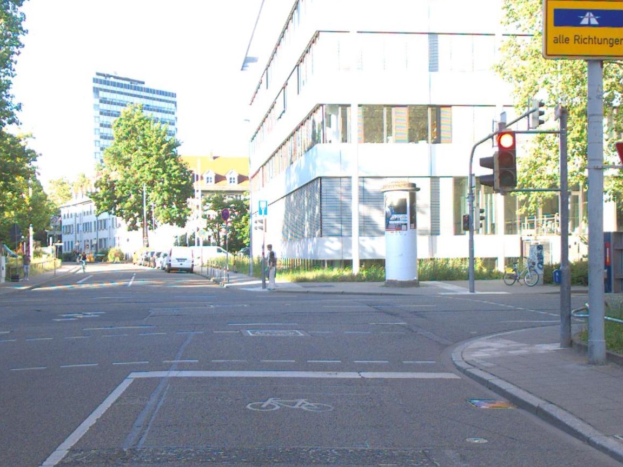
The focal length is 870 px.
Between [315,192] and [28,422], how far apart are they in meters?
41.2

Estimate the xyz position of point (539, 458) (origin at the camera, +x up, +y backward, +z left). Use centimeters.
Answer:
(-171, -693, -181)

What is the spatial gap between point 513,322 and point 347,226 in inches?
1129

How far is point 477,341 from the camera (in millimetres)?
15116

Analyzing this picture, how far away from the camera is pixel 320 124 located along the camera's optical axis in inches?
1863

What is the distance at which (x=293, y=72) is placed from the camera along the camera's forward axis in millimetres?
57693

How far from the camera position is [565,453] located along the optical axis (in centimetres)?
702

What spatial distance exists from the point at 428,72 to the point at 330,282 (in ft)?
49.0

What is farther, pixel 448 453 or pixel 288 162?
pixel 288 162

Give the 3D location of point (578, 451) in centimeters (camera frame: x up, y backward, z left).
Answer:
(-171, -720, -220)

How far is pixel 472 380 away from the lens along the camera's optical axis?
36.5ft

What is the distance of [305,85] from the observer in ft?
174

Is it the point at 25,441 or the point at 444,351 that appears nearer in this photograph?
the point at 25,441

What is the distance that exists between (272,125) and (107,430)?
65123mm

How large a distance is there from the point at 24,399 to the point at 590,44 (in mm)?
8033

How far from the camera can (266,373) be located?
442 inches

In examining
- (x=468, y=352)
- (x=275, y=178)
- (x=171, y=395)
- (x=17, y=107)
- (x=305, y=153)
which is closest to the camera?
(x=171, y=395)

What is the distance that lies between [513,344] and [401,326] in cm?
403

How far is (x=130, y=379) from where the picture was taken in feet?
35.3

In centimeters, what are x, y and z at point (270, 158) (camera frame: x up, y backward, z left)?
(609, -7416, 352)

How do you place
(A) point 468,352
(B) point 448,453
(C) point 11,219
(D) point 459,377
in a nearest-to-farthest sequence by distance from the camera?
(B) point 448,453 → (D) point 459,377 → (A) point 468,352 → (C) point 11,219

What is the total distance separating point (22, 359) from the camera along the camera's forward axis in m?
13.5
